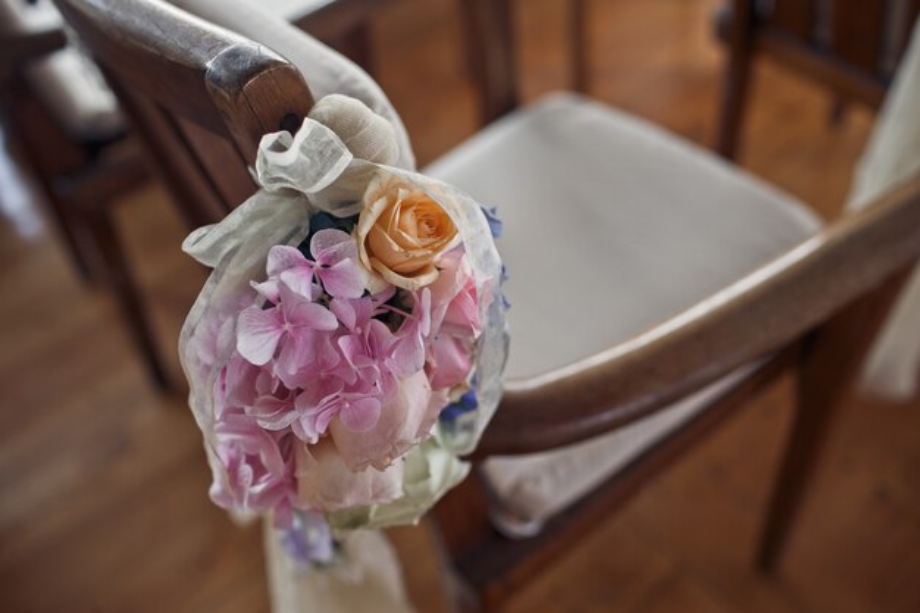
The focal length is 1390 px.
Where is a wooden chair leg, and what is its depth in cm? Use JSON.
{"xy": [820, 407], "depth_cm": 119.3}
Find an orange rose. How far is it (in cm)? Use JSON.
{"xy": [401, 234], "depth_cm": 66.7}
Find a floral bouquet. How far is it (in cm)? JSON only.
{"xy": [343, 334], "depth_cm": 67.1}
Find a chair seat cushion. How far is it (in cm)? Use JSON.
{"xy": [607, 262], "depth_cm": 117.4}
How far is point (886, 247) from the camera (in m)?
0.958
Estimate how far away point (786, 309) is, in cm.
93.1
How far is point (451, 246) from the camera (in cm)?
68.4
